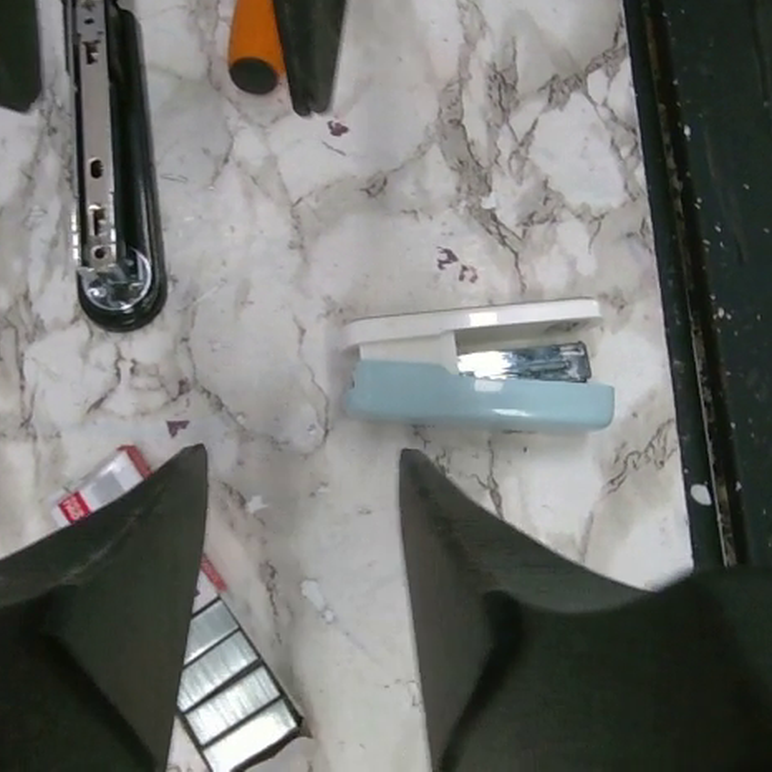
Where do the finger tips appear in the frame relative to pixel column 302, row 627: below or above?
Above
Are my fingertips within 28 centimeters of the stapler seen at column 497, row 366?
Yes
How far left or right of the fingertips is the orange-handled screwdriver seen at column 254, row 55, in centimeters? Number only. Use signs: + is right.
-2.6
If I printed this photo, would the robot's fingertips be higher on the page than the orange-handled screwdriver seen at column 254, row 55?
No
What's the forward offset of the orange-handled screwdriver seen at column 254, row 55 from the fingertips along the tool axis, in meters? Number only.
0.203
